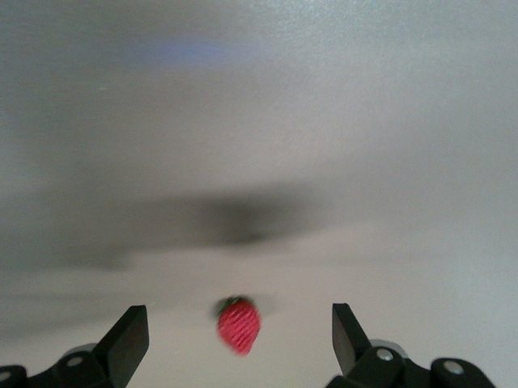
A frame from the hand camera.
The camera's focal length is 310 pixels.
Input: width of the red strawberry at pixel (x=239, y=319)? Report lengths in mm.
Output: 30 millimeters.
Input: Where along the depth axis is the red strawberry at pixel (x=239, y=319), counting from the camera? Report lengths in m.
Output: 0.217 meters.
